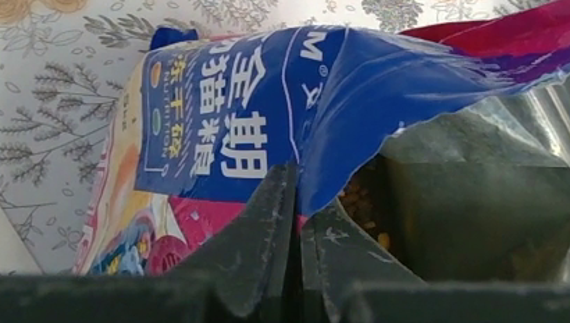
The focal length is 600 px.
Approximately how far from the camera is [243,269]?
0.085 meters

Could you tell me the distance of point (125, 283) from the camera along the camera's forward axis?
3.5 cm

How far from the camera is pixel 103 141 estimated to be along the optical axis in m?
0.409

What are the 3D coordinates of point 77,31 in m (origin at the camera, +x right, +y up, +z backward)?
(-0.142, 0.089, -0.405)

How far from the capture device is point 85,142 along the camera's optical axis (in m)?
0.405

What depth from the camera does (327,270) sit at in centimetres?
8.4

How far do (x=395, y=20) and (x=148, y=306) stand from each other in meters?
0.494

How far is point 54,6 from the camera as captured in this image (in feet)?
1.313

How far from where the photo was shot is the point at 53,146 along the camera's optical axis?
398mm

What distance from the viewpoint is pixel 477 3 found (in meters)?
0.535

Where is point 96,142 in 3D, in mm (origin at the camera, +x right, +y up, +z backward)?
(-127, 13, -408)

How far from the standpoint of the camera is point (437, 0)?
1.701 feet

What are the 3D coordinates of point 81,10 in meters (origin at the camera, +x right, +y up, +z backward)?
(-0.140, 0.104, -0.407)

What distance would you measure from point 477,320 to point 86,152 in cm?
39.9
